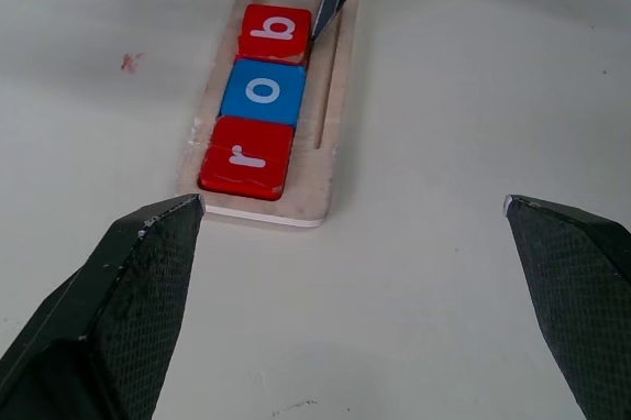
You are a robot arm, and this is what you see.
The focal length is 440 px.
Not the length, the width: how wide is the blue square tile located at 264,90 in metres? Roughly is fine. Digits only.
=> 0.03
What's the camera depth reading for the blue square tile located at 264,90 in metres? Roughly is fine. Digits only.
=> 0.18
